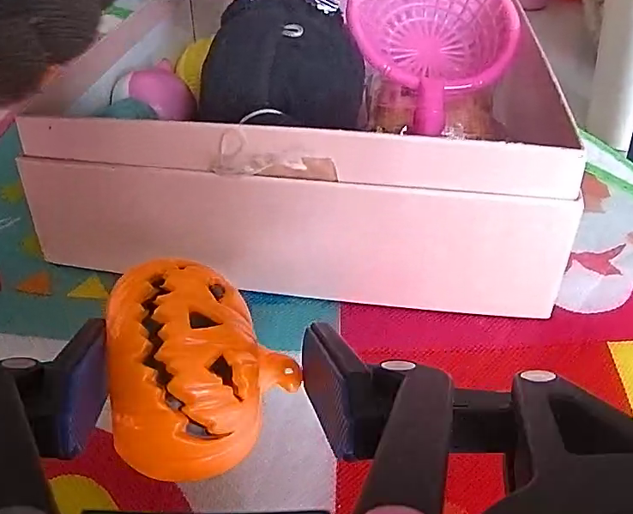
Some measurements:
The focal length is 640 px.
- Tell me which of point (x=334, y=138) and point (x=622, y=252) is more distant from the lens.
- Ranking point (x=334, y=138) and point (x=622, y=252) by depth, the farther comes out as point (x=622, y=252).
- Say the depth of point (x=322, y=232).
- The range from the camera to point (x=322, y=232) is 213 millimeters.
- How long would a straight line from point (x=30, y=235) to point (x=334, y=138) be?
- Point (x=30, y=235) and point (x=334, y=138) are 149 millimeters apart.
